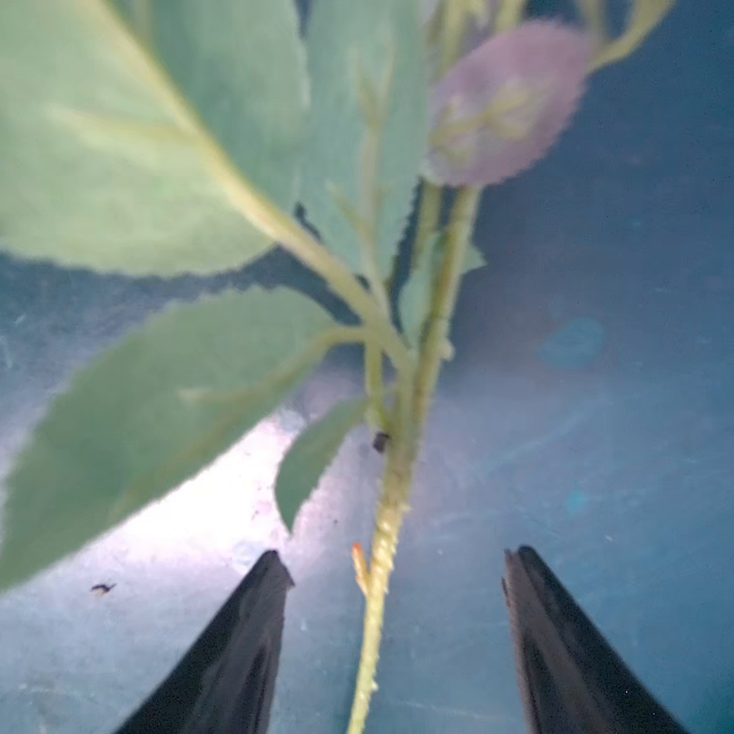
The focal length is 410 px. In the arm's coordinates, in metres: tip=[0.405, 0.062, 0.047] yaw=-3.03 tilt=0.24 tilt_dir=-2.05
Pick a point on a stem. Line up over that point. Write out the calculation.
Stem: at (392, 496)
Going straight down, the gripper lands at: (374, 497)
Gap right in the picture ~ 0.006 m
Gap up in the picture ~ 0.000 m
Picture right, in the arm's axes = (cos(yaw), sin(yaw)) = (cos(-3.03), sin(-3.03)) = (-0.994, -0.111)
Picture up, in the arm's axes = (-sin(yaw), cos(yaw)) = (0.111, -0.994)
Move = gap right * picture right + gap up * picture up = 0.006 * (-0.994, -0.111) + 0.000 * (0.111, -0.994) = (-0.006, -0.001) m
Target = tip + move = (0.405, 0.062) + (-0.006, -0.001) = (0.399, 0.061) m
Length of the move = sqrt((-0.006)**2 + (-0.001)**2) = 0.006 m
Lined up before moving (within 0.02 m)? 0.006 < 0.02, so yes
